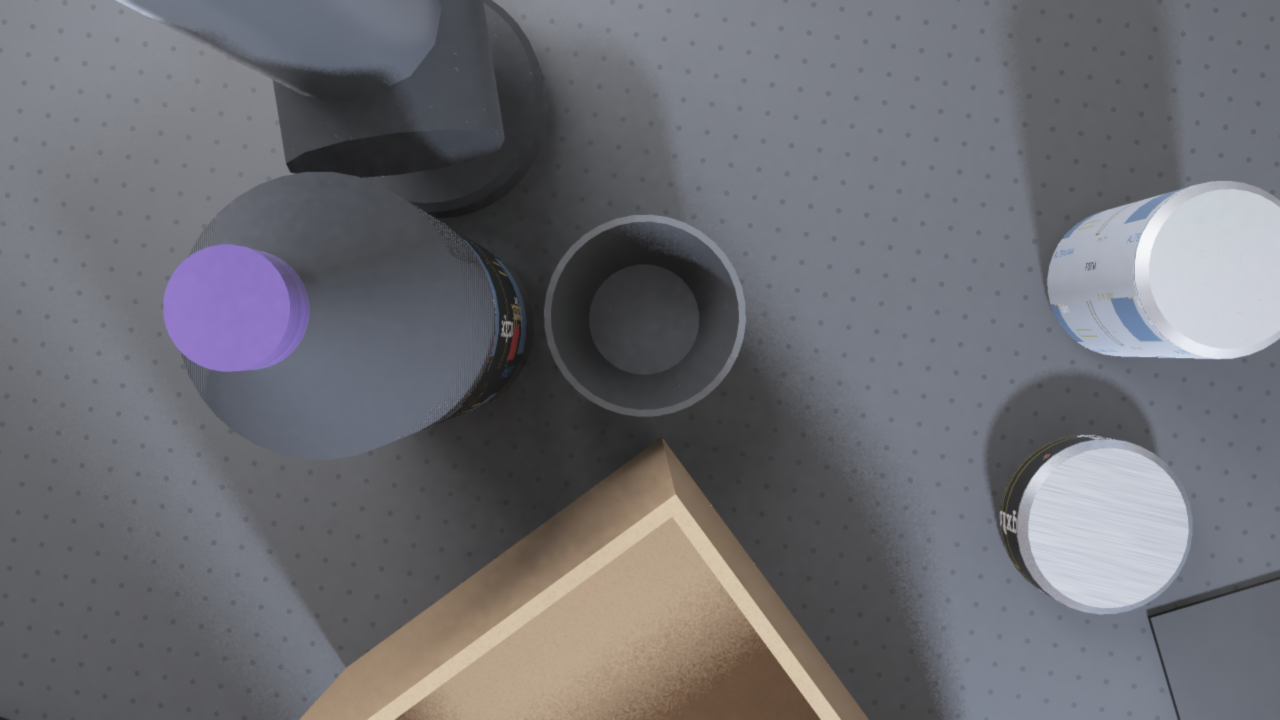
Ranking the can located at (1096, 523) and the bottle located at (342, 317) by distance from the camera, which comes out farther?
A: the bottle
B: the can
B

The surface at (1083, 228) is further than the surface at (233, 414) by how much?
A: 22 cm
B: 47 cm
A

Camera distance of the cup located at (644, 315)?
A: 96 cm
B: 21 cm
C: 35 cm
D: 58 cm
D

the depth at the surface at (1070, 554)?
A: 109 cm
B: 218 cm
C: 55 cm
C

Distance of the surface at (679, 368) from the lens?
A: 56 cm
B: 38 cm
A

